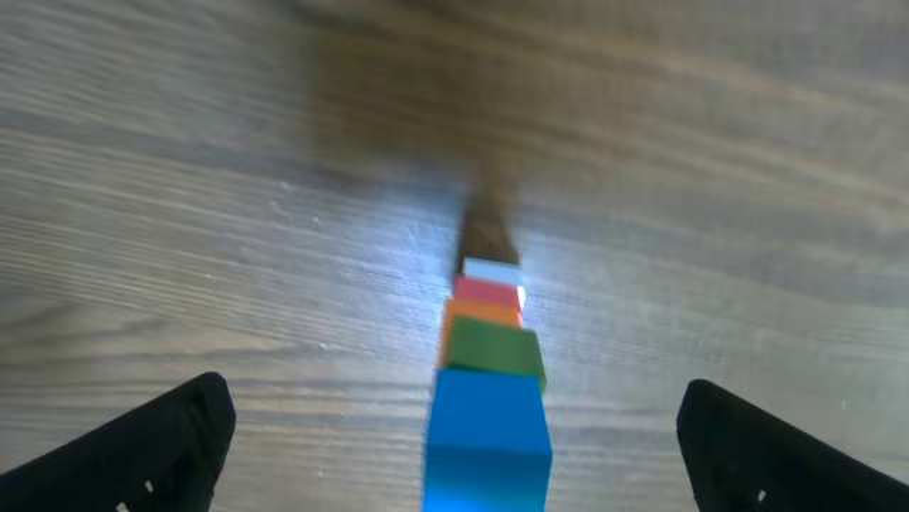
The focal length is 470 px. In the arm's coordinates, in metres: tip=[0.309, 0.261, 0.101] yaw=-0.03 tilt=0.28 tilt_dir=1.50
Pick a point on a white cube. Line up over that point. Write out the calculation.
White cube: pixel (493, 269)
Where the gripper would land: (466, 302)
Offset right in the image ≈ 0.010 m
Offset up in the image ≈ -0.012 m (measured parallel to the ground, though from here the point appears above the landing spot)
Image right, in the arm's axes = (cos(yaw), sin(yaw)) = (cos(-0.03), sin(-0.03)) = (1.000, -0.030)
Image up, in the arm's axes = (-sin(yaw), cos(yaw)) = (0.030, 1.000)
Move = offset right × image right + offset up × image up = 0.010 × (1.000, -0.030) + (-0.012) × (0.030, 1.000) = (0.010, -0.012) m
Goal = tip + move = (0.309, 0.261) + (0.010, -0.012) = (0.319, 0.249) m
Distance to move = √(0.010² + (-0.012)²) = 0.016 m
Lined up before moving (within 0.02 m)? 0.016 < 0.02, so yes
